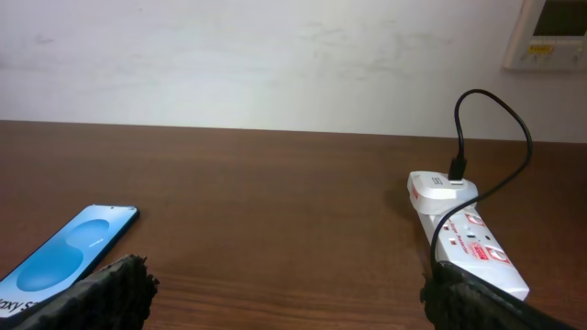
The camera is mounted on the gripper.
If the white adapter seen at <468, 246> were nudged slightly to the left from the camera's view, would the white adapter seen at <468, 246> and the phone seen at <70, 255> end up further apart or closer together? Closer together.
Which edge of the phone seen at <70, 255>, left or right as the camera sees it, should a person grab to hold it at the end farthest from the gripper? Left.
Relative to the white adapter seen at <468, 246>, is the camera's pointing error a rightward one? No.
